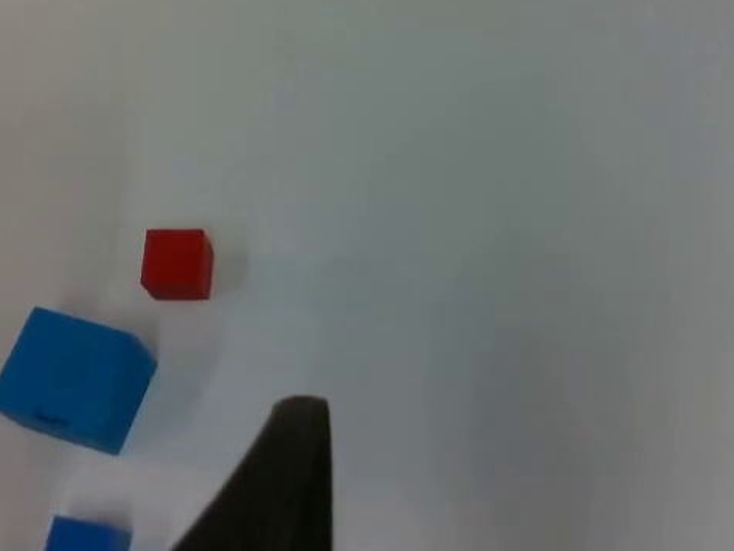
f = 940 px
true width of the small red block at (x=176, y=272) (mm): 35
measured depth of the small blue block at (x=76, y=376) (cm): 44
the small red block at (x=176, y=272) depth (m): 0.48
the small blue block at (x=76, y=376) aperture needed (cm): 7
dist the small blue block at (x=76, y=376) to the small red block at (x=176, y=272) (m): 0.07
